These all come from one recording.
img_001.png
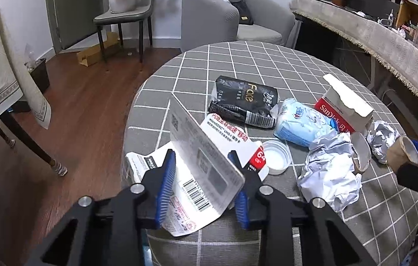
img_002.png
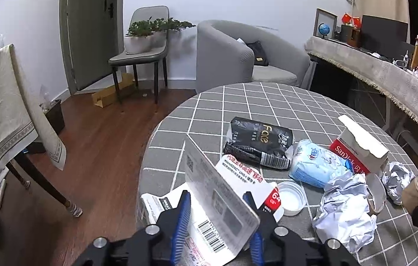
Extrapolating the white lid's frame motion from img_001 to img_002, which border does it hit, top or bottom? bottom
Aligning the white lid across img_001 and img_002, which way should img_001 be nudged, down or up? down
